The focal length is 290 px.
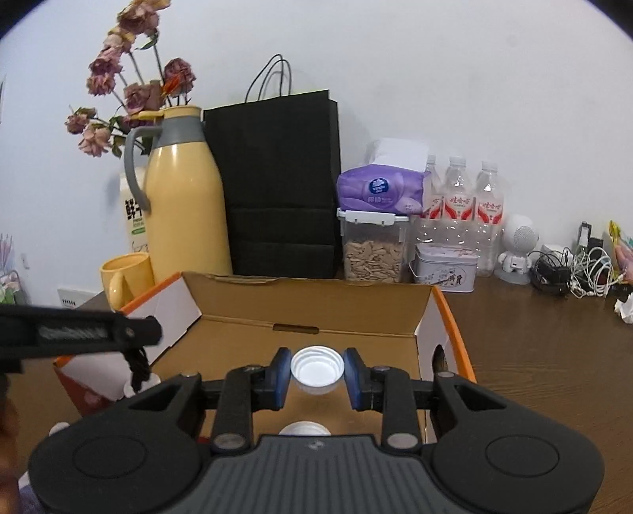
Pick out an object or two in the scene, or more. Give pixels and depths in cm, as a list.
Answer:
- open cardboard box [309,312]: 35.9 cm
- white bottle cap [317,370]: 13.5 cm
- purple tissue pack [382,190]: 41.9 cm

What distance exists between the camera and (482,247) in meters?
0.504

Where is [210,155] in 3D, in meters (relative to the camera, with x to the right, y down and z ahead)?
(-0.168, -0.204, 0.410)

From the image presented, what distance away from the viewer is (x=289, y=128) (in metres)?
0.439

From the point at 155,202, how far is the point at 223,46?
1.427 feet

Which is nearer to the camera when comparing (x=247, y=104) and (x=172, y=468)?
(x=172, y=468)

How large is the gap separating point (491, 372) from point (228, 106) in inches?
22.82

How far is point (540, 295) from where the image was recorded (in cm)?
43.7

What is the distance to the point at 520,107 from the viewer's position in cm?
41.1

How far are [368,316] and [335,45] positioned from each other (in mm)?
531

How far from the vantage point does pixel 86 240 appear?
78.4 cm

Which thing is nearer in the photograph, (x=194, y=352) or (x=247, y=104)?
(x=194, y=352)

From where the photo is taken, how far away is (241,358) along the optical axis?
1.043 feet

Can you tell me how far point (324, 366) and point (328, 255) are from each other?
0.378m

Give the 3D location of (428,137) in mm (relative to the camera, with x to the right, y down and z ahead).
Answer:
(215, -287, 489)

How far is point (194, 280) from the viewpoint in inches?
14.66

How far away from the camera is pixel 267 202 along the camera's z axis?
501 mm

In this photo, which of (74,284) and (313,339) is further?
(74,284)
